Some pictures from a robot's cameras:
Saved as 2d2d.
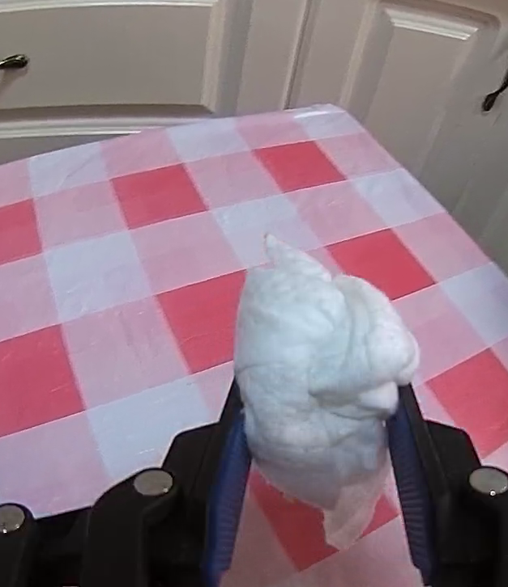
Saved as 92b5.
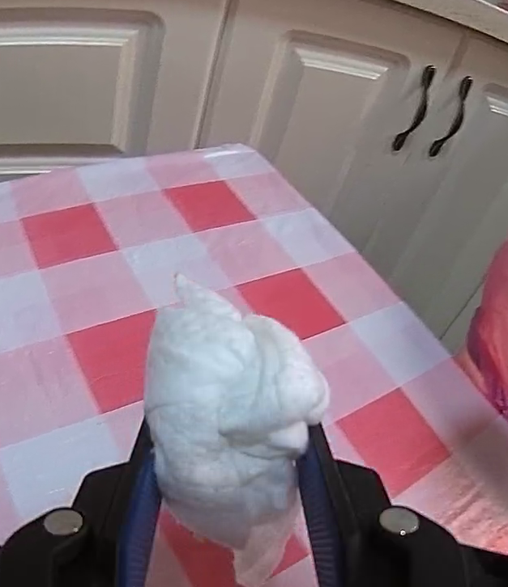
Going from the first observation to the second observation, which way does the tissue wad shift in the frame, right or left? Left
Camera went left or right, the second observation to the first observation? Left
